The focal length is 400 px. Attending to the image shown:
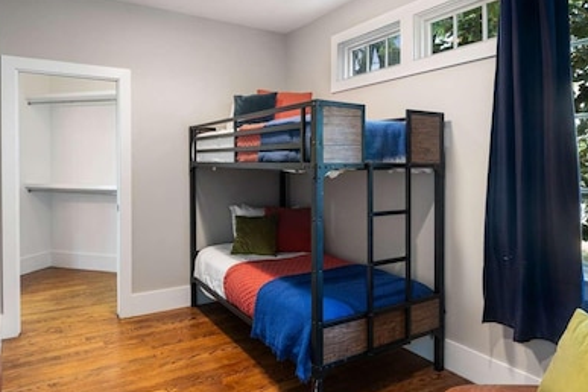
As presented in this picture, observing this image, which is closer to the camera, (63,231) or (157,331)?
(157,331)

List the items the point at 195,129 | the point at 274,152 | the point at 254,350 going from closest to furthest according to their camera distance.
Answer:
the point at 274,152, the point at 254,350, the point at 195,129

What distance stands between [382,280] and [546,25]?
1.72 metres

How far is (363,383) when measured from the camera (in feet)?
8.33

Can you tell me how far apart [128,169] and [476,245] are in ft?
8.87

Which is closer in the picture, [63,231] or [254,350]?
[254,350]

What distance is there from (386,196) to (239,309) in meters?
1.34

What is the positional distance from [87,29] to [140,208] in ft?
5.06

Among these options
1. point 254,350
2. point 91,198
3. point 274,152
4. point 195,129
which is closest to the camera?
point 274,152

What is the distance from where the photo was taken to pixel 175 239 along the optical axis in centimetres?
363

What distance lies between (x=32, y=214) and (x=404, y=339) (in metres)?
4.44

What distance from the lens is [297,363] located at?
2231 mm

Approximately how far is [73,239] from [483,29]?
15.9ft

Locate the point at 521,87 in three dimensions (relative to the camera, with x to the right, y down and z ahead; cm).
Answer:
(114, -56, 205)

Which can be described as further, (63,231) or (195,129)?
(63,231)

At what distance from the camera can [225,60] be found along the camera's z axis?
3764 mm

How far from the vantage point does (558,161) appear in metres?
1.96

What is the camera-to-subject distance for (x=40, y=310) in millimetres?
3528

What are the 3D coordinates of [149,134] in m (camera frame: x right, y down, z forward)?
(-1.28, -0.55, 3.42)

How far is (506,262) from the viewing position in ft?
7.28

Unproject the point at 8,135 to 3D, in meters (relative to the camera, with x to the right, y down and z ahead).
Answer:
(-2.14, -0.45, 2.85)

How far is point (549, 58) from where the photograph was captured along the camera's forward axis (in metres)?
1.94

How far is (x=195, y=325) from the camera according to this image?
10.8 ft
